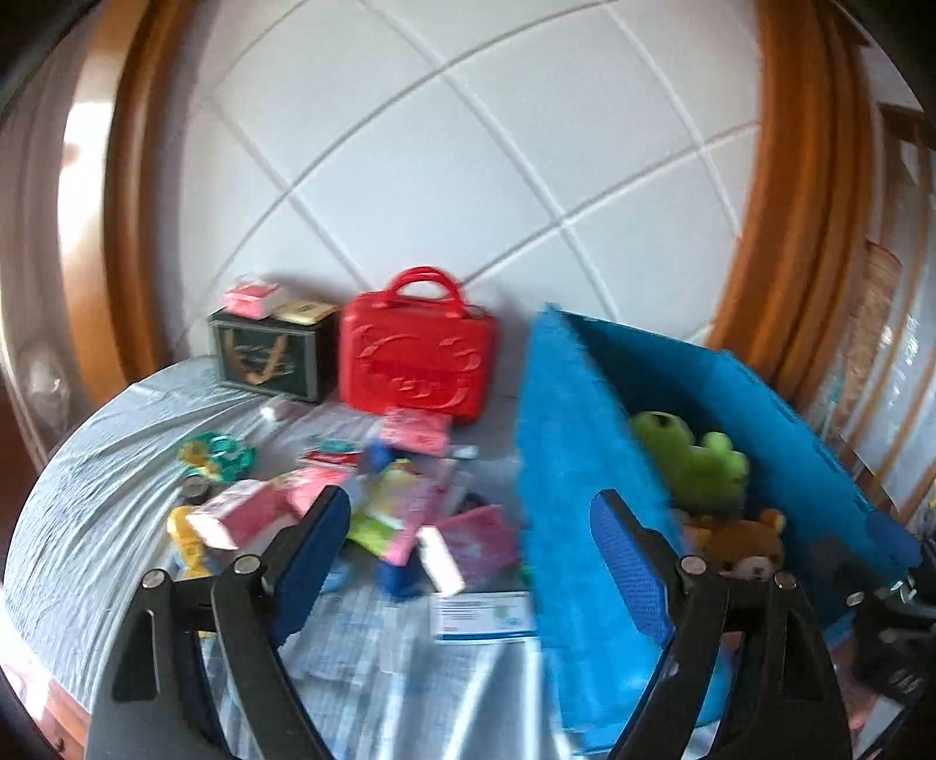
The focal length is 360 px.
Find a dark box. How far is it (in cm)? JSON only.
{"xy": [269, 357], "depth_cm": 66.2}
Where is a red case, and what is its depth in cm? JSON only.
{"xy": [416, 357], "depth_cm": 66.5}
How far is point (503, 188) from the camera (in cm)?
63.2
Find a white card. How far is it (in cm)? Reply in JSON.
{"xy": [483, 617], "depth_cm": 40.5}
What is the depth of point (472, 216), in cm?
66.5
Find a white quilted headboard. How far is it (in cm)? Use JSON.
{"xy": [468, 164], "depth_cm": 60.7}
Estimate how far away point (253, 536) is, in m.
0.390
